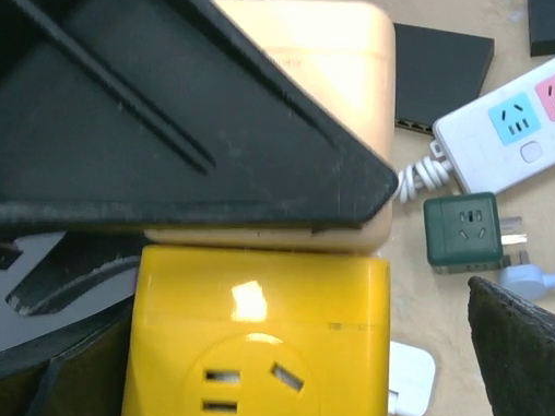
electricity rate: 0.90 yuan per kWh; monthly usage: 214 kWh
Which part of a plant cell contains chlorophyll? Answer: Chlorophyll is found in the chloroplasts.
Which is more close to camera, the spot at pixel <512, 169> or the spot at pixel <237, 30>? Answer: the spot at pixel <237, 30>
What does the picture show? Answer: A close-up view past black gripper parts shows yellow, cream and green plug adapters, a white power strip and some dark boxes on a light brown surface.
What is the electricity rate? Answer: The electricity rate is 0.90 yuan per kWh.
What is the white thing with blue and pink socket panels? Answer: It is a power strip with a coiled white cable.
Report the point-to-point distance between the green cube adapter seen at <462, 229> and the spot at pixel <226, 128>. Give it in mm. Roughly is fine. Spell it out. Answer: three hundred six millimetres
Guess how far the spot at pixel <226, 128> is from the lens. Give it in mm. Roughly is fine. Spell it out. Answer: ninety-four millimetres
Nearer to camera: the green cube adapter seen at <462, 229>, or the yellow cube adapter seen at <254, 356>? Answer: the yellow cube adapter
